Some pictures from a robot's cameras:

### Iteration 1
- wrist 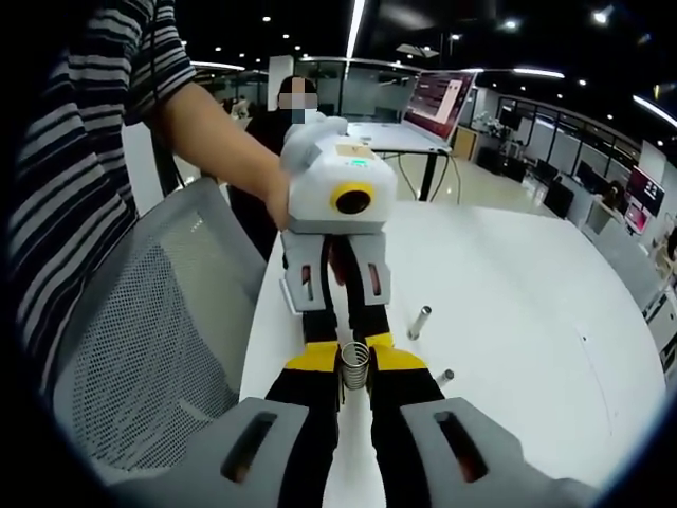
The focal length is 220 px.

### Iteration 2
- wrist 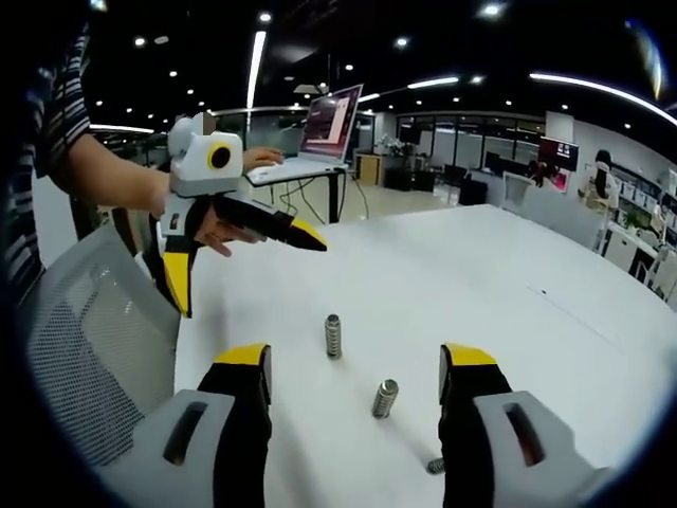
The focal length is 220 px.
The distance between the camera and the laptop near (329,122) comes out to 62.6 centimeters.
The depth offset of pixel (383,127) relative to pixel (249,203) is 500.3 centimeters.
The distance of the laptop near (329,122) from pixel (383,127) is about 551.3 centimeters.
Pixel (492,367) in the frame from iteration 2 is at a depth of 7.3 centimeters.
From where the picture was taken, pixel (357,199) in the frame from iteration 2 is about 413.9 centimeters away.
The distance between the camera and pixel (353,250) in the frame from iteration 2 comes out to 47.2 centimeters.
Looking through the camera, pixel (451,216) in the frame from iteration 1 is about 53.3 centimeters away.
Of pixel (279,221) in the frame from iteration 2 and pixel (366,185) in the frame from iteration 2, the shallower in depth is pixel (279,221) in the frame from iteration 2.
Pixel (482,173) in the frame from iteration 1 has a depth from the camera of 394.3 centimeters.
